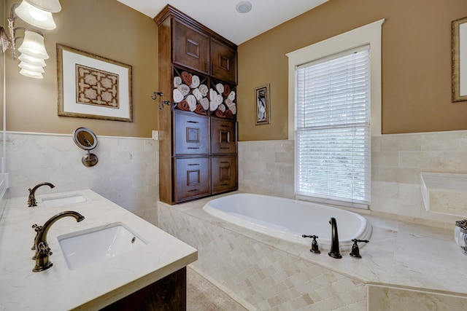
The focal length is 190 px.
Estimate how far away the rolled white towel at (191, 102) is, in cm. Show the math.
Opposite edges: (188, 95), (195, 109)
Actual size ≈ 21.4 cm
Size in the image = √((195 - 188)² + (109 - 95)²) = 16 px
Distance = focal length · actual size / size in the image = 190 · 21.4 / 16 = 254.1 cm
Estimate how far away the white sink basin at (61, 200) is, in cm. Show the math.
Opposite edges: (42, 203), (86, 198)
Actual size ≈ 39.1 cm
Size in the image = √((86 - 42)² + (203 - 198)²) = 44 px
Distance = focal length · actual size / size in the image = 190 · 39.1 / 44 = 168.8 cm
